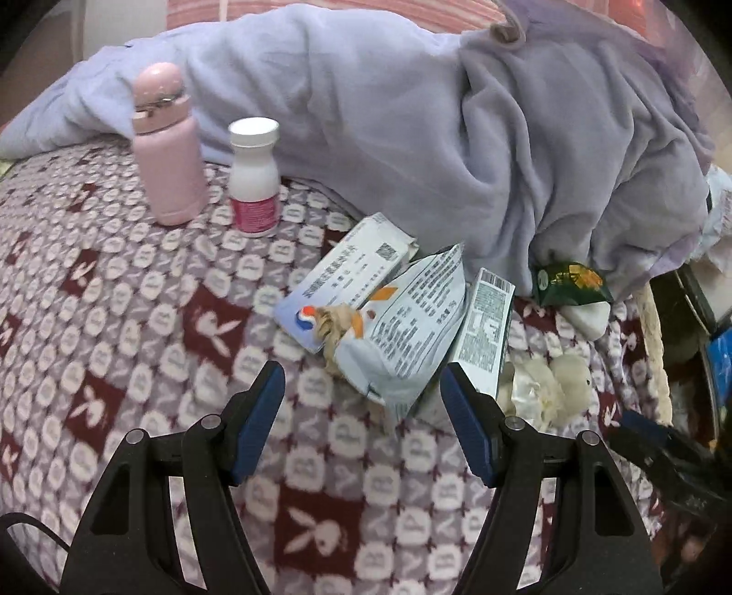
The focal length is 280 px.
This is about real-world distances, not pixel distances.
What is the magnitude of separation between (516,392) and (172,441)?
188 millimetres

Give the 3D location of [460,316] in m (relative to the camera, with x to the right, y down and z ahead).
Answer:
(0.065, 0.011, 0.177)

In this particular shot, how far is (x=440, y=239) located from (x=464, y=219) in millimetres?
28

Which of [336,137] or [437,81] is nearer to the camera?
[437,81]

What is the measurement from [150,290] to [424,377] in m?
0.226

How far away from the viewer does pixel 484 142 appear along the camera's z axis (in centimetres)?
17.2

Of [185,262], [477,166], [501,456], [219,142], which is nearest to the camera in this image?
[501,456]

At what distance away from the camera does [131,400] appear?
0.462 ft

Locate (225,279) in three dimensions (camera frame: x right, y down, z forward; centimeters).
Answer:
(-11.6, -1.7, 22.0)

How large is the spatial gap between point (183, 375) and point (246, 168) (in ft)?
0.547

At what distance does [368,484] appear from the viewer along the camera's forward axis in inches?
5.87

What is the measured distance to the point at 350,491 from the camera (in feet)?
0.475

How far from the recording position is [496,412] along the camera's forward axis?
0.260ft

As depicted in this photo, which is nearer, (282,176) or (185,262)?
(185,262)

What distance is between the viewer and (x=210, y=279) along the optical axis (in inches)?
8.25

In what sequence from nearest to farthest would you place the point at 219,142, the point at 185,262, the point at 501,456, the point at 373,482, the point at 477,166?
the point at 501,456 < the point at 373,482 < the point at 477,166 < the point at 185,262 < the point at 219,142

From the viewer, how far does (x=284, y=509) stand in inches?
5.08

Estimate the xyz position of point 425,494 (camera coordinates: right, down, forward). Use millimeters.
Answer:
(42, 129, 151)

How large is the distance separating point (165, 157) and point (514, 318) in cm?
35.1

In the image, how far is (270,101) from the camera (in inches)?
8.60

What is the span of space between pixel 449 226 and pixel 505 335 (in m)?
0.095

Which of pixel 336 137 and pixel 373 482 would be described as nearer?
pixel 373 482

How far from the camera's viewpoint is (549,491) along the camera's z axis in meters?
0.149
